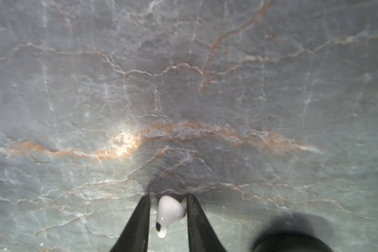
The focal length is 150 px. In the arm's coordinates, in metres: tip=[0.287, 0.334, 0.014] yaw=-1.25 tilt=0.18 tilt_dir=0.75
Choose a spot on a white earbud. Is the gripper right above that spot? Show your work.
White earbud: at (169, 210)
Going straight down, the gripper lands at: (166, 204)
Error right in the picture ≈ 0.003 m
Error up in the picture ≈ -0.001 m
Picture right, in the arm's axes = (cos(yaw), sin(yaw)) = (cos(-1.25), sin(-1.25)) = (0.315, -0.949)
Picture up, in the arm's axes = (-sin(yaw), cos(yaw)) = (0.949, 0.315)
Move = error right × picture right + error up × picture up = 0.003 × (0.315, -0.949) + (-0.001) × (0.949, 0.315) = (0.000, -0.003) m
New position = tip + move = (0.287, 0.334) + (0.000, -0.003) = (0.287, 0.331) m
Length of the move = √(0.000² + (-0.003)²) = 0.003 m
Lined up (within 0.02 m)? 0.003 < 0.02, so yes
